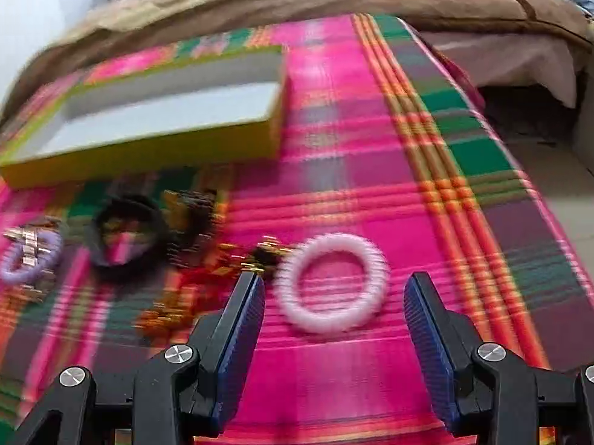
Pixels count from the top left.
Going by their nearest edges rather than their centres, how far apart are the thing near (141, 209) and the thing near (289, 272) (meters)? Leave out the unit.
0.067

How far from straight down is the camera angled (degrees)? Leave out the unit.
45

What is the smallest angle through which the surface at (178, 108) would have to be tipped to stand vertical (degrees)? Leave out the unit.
90

